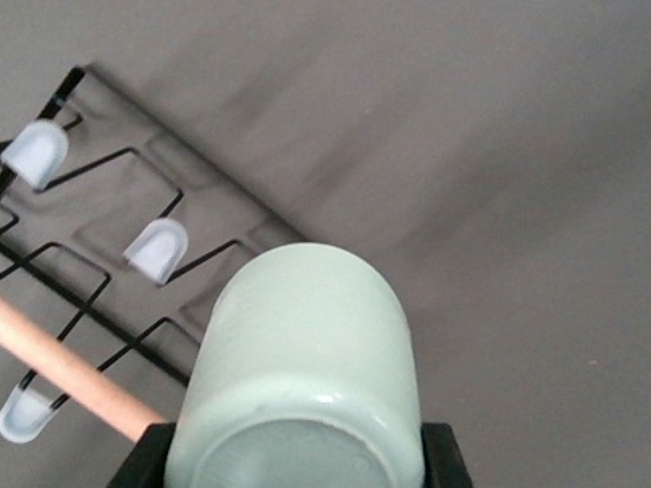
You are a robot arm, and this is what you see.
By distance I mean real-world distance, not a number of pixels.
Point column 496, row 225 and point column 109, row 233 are 25 cm apart.
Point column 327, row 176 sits 40 cm from the camera.
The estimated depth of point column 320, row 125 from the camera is 39 cm.
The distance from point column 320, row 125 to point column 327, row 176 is 3 cm.
